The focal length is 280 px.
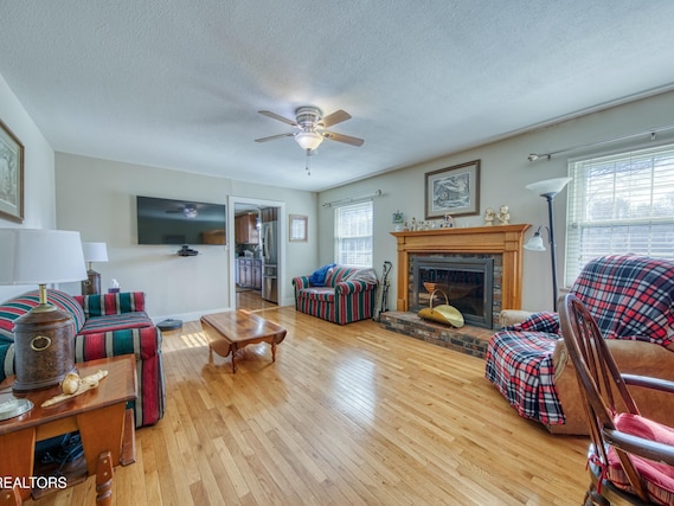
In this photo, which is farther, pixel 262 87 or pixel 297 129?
pixel 297 129

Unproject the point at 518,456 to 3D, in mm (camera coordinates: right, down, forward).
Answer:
(999, 1122, 1545)

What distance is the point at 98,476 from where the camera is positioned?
1.10 metres

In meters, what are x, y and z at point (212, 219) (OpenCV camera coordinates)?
(-2.04, -0.54, 4.65)

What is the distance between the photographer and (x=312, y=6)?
1449mm

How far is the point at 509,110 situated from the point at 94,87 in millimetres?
3414

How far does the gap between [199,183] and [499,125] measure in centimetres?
424

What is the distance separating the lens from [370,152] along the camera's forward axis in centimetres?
360

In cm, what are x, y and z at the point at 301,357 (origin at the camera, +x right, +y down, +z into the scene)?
(-37, 109, 296)

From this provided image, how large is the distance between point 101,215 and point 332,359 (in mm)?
3658

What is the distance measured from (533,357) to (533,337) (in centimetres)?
41

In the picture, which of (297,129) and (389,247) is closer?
(297,129)

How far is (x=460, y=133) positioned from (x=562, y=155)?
3.22 ft

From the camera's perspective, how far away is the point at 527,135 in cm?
299

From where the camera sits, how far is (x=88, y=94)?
226cm

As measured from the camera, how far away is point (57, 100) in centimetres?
235

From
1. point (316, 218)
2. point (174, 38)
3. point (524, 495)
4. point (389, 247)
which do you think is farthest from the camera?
point (316, 218)

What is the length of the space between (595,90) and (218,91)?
9.65 feet

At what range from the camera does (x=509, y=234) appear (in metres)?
3.04

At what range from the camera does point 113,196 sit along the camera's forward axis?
393 centimetres

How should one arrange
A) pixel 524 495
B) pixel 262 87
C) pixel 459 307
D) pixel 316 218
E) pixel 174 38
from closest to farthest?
pixel 524 495
pixel 174 38
pixel 262 87
pixel 459 307
pixel 316 218

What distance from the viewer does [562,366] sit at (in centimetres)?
166
